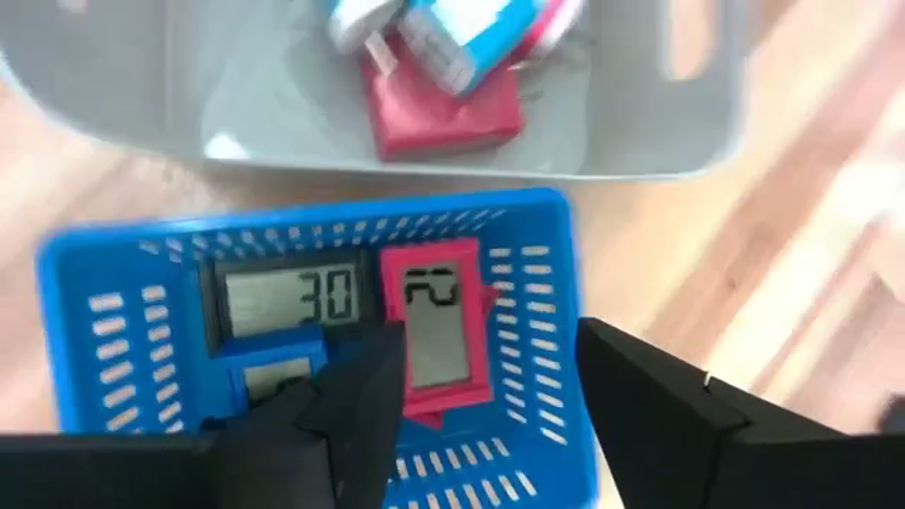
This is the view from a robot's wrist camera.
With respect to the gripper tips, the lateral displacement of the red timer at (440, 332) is 0.6 inches to the left.
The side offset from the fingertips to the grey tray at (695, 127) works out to 2.7 inches to the right.
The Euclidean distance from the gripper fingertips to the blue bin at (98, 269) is 4.4 inches.
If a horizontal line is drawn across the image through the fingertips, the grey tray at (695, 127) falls above it.
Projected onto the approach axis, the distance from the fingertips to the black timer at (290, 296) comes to 2.1 inches.
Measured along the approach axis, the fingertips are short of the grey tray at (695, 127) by 2.4 inches.
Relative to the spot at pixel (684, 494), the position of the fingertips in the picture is higher.
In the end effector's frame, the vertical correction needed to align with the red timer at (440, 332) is 1.1 inches down.
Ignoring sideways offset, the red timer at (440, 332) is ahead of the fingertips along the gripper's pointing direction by 2.0 inches.
